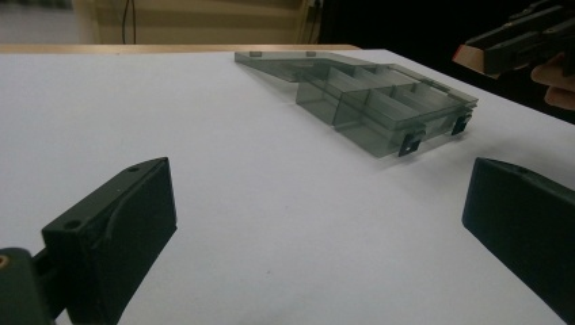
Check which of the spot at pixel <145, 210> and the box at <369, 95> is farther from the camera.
the box at <369, 95>

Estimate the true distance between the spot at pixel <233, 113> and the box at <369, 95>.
~146 mm

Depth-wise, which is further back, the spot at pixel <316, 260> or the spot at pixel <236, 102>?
the spot at pixel <236, 102>

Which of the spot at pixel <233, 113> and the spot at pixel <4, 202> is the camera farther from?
the spot at pixel <233, 113>

